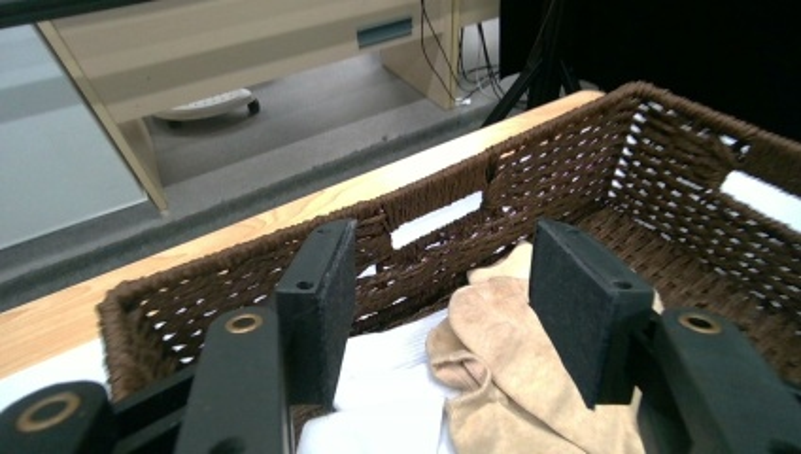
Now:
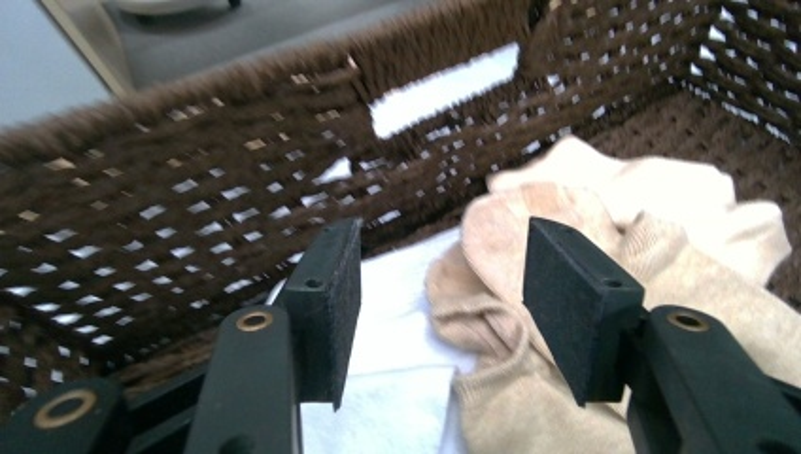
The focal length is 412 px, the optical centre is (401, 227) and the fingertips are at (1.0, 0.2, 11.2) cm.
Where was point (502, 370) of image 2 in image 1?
[474, 396]
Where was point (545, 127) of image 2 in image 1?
[506, 237]
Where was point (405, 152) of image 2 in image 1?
[411, 258]
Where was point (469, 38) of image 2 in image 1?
[449, 192]
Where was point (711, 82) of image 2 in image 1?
[623, 202]
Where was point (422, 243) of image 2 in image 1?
[422, 318]
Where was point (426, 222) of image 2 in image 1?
[425, 304]
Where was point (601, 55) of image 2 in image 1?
[539, 192]
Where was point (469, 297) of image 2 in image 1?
[453, 352]
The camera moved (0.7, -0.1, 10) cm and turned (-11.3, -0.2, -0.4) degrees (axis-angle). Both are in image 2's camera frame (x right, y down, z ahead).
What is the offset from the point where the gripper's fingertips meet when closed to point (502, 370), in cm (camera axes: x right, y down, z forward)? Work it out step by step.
Match in image 1: (474, 396)
Lens distortion: small
Corrected for the turn = (474, 396) rotated by (11.3, 0.2, 0.4) degrees = (470, 308)
Parallax in y = 308 - 370 = -62 px
Pixels from centre = 308 - 227 = 81 px
Depth = (focal length · move down - pixels from centre · move ahead) / parallax = (412 · (-0.1) - 81 · 10) / (-62) = (-41.2 - 810) / (-62) = -851.2 / (-62) = 13.7 cm
Right of the camera = (x - centre x) · depth / focal length = (502 - 401) · 13.7 / 412 = 3.4 cm
Down from the camera = (y - centre y) · depth / focal length = (370 - 227) · 13.7 / 412 = 4.8 cm
Offset = (right, down, depth) - fingertips = (3.4, 4.8, 13.7) - (1.0, 0.2, 11.2) = (2.4, 4.6, 2.5) cm
Between the fingers? no
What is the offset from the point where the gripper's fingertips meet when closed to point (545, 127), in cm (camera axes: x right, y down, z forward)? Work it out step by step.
Match in image 1: (506, 237)
Lens distortion: small
Corrected for the turn = (506, 237) rotated by (11.3, 0.2, 0.4) degrees = (509, 156)
Parallax in x = 509 - 545 = -36 px
Pixels from centre = 509 - 401 = 108 px
Depth = (focal length · move right - pixels from centre · move ahead) / parallax = (412 · 0.7 - 108 · 10) / (-36) = (288.4 - 1080) / (-36) = -791.6 / (-36) = 22.0 cm
Right of the camera = (x - centre x) · depth / focal length = (545 - 401) · 22.0 / 412 = 7.7 cm
Down from the camera = (y - centre y) · depth / focal length = (127 - 227) · 22.0 / 412 = -5.3 cm
Offset = (right, down, depth) - fingertips = (7.7, -5.3, 22.0) - (1.0, 0.2, 11.2) = (6.7, -5.5, 10.8) cm
Between the fingers? no
